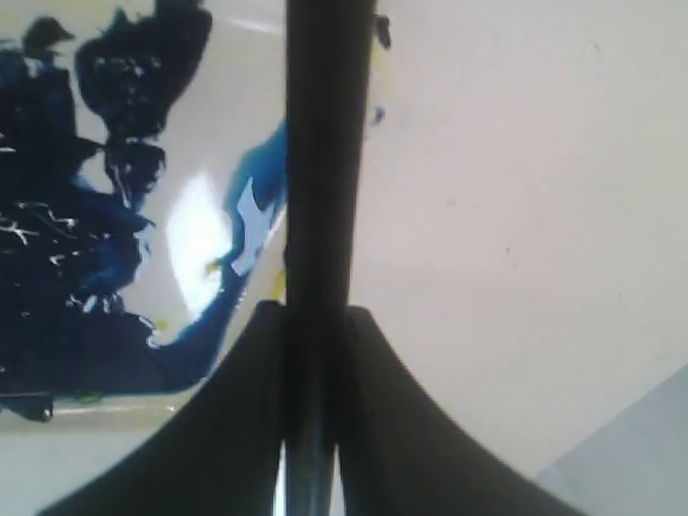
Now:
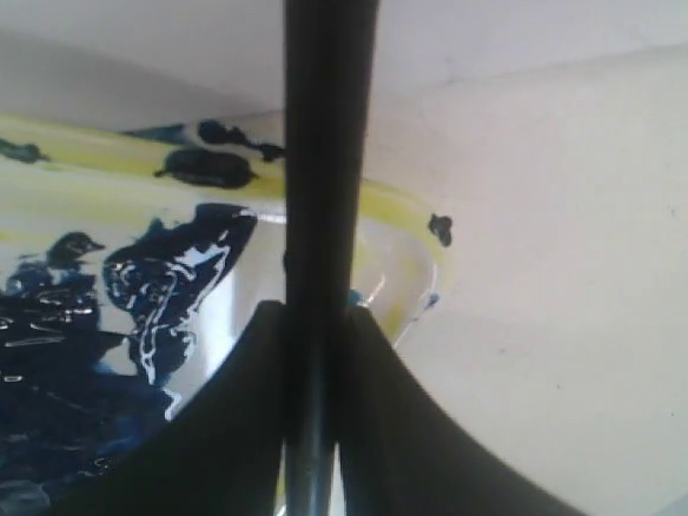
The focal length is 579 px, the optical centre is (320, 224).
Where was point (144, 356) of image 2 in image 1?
[119, 172]
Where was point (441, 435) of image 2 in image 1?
on the gripper
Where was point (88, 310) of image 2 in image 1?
[64, 111]
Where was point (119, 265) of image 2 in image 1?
[89, 61]
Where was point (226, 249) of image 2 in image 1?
[187, 51]
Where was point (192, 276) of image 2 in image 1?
[158, 80]
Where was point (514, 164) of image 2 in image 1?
out of view
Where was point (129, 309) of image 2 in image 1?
[101, 114]
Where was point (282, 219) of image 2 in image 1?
[237, 20]
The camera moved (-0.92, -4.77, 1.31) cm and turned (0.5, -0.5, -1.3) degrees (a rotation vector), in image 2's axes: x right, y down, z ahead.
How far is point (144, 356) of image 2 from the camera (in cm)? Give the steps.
Same point in image 1: (119, 172)
Lens distortion: small
Without the rotation = (119, 172) rotated by (-0.5, 0.5, 1.3) degrees = (126, 173)
Shift in y = 173 - 356 = -183 px
Pixels from centre = 173 - 224 = -51 px
Depth = (focal length · move down - pixels from centre · move ahead) / shift = (579 · (-4.77) - (-51) · 1.31) / (-183) = (-2761.83 - (-66.81)) / (-183) = -2695.02 / (-183) = 14.7 cm
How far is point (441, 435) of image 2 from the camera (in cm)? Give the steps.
Same point in image 1: it moves with the camera, so can't triangulate
Depth ≈ 7.6 cm
